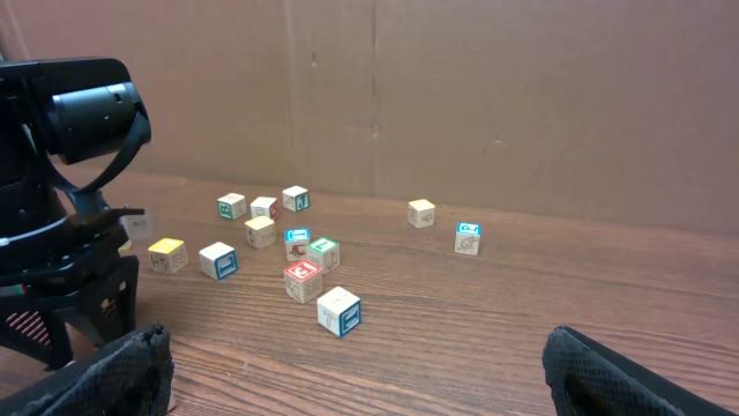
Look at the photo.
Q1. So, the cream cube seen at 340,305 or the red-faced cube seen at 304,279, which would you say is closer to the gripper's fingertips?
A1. The cream cube.

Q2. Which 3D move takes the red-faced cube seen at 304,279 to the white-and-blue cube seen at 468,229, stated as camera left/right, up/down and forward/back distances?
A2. Right: 19.6 cm, up: 4.6 cm, forward: 9.2 cm.

